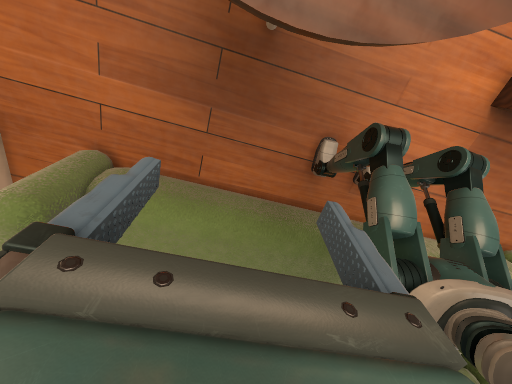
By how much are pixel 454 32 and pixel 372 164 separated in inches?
17.25

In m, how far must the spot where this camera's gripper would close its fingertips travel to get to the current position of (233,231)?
0.848

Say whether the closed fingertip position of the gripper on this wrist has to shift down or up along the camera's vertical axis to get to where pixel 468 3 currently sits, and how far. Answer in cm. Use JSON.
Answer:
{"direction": "up", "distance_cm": 22.6}

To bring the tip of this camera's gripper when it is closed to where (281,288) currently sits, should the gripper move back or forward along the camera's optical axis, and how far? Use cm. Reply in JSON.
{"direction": "back", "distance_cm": 9.0}

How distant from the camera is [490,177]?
124.7 cm

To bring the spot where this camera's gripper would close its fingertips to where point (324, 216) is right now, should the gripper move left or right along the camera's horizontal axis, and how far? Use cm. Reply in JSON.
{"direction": "right", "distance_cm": 5.4}

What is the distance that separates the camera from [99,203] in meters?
0.089

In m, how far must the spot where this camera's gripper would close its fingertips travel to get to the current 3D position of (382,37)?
0.289

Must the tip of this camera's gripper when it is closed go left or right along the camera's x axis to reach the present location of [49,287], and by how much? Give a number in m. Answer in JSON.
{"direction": "left", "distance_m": 0.035}

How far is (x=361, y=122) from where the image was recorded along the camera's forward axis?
108.7 cm

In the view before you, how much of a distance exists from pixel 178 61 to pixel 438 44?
1.082 meters

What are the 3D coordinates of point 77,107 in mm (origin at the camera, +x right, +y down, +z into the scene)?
(-805, -381, 1024)

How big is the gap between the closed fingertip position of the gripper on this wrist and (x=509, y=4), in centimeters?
40.3

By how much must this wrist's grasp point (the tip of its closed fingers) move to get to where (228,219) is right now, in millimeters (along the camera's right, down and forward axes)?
(-112, 118, 835)

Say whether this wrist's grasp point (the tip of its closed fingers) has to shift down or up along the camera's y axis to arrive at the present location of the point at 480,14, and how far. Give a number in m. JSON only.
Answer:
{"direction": "up", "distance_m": 0.217}

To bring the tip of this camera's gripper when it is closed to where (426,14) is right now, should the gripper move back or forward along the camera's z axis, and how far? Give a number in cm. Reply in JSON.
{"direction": "forward", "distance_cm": 12.3}

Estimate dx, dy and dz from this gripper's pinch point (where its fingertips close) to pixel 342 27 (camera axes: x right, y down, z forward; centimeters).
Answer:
(11.4, -20.4, 12.7)

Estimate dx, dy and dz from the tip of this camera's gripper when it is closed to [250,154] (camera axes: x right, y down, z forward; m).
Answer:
(-0.021, -0.191, 0.998)

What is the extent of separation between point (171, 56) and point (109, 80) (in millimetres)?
294

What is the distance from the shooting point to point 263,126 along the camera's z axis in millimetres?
1085
